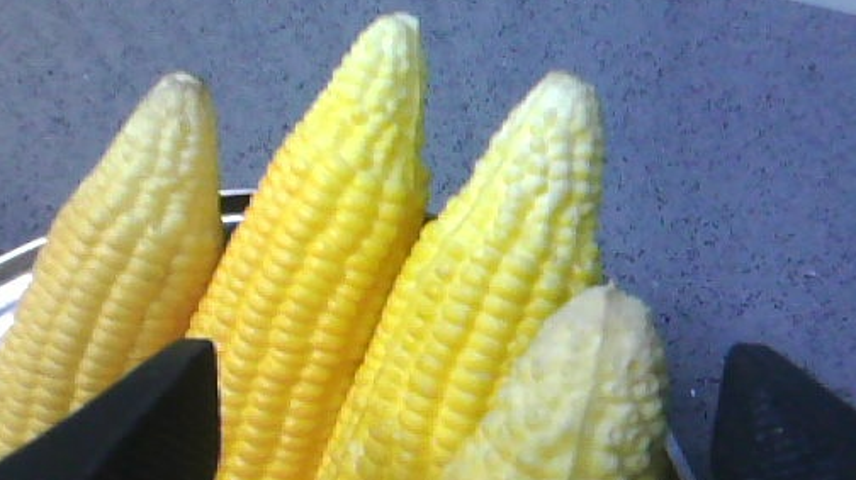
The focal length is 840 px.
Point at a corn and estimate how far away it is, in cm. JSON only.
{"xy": [126, 262], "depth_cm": 19.3}
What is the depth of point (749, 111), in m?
0.407
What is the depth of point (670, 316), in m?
0.342
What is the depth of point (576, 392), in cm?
11.5
